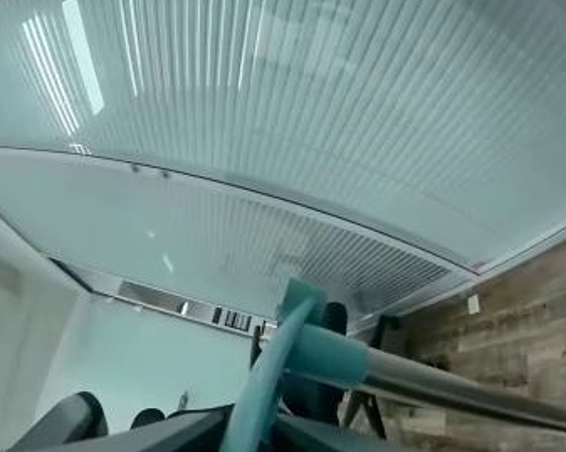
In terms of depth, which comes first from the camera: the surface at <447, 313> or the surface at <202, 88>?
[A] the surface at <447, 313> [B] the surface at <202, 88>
[B] the surface at <202, 88>
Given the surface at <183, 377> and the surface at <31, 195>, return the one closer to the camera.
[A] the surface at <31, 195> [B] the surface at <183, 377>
[A] the surface at <31, 195>
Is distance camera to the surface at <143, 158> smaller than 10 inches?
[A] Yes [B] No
[B] No
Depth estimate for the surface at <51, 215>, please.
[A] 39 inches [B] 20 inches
[A] 39 inches
